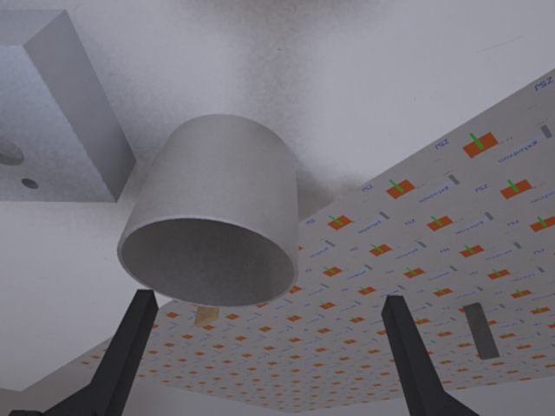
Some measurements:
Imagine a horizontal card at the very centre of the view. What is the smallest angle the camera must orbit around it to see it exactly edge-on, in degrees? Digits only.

40

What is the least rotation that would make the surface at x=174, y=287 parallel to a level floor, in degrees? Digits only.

90

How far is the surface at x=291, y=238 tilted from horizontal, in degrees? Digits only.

89

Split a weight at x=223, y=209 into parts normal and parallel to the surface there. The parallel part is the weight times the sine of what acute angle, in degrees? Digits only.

90

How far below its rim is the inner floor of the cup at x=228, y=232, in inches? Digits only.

3

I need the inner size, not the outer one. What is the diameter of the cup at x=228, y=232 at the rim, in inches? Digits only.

3

